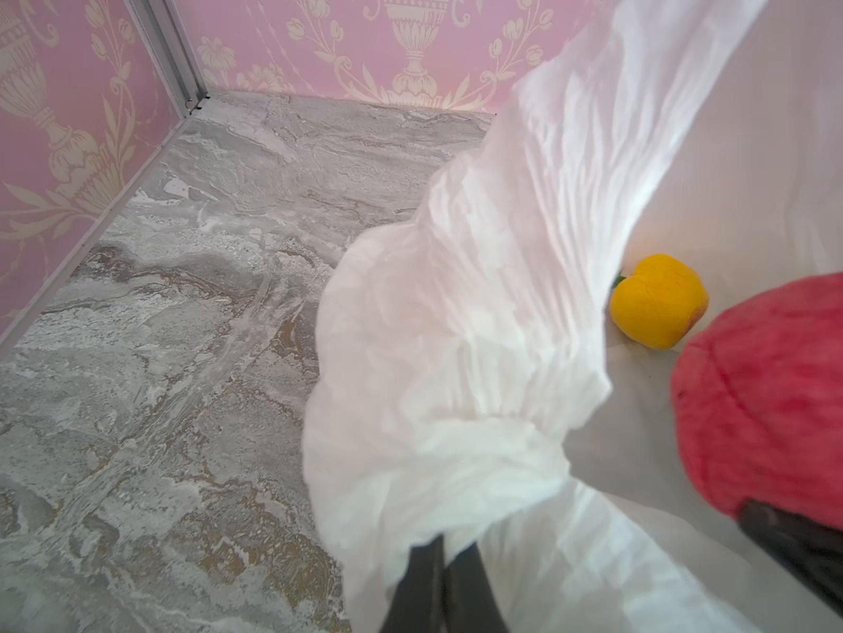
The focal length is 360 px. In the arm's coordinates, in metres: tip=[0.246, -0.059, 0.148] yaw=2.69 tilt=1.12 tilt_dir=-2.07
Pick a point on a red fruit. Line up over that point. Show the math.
Red fruit: at (812, 390)
Going straight down, the gripper lands at: (417, 562)
Offset right in the image ~ 0.072 m
Offset up in the image ~ 0.015 m
Image right, in the arm's axes = (cos(yaw), sin(yaw)) = (cos(2.69), sin(2.69)) = (-0.900, 0.436)
Image up, in the arm's axes = (-sin(yaw), cos(yaw)) = (-0.436, -0.900)
Move = offset right * image right + offset up * image up = 0.072 * (-0.900, 0.436) + 0.015 * (-0.436, -0.900) = (-0.071, 0.018) m
Goal = tip + move = (0.246, -0.059) + (-0.071, 0.018) = (0.175, -0.041) m
Distance to move = sqrt((-0.071)**2 + 0.018**2) = 0.073 m
Lined up already (within 0.02 m)? 0.073 >= 0.02, so no
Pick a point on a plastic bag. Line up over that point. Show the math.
Plastic bag: at (527, 205)
Going straight down, the gripper lands at: (417, 562)
Offset right in the image ~ 0.014 m
Offset up in the image ~ 0.048 m
Image right, in the arm's axes = (cos(yaw), sin(yaw)) = (cos(2.69), sin(2.69)) = (-0.900, 0.436)
Image up, in the arm's axes = (-sin(yaw), cos(yaw)) = (-0.436, -0.900)
Move = offset right * image right + offset up * image up = 0.014 * (-0.900, 0.436) + 0.048 * (-0.436, -0.900) = (-0.034, -0.037) m
Goal = tip + move = (0.246, -0.059) + (-0.034, -0.037) = (0.212, -0.096) m
Distance to move = sqrt((-0.034)**2 + (-0.037)**2) = 0.050 m
Lined up already (within 0.02 m)? 0.050 >= 0.02, so no
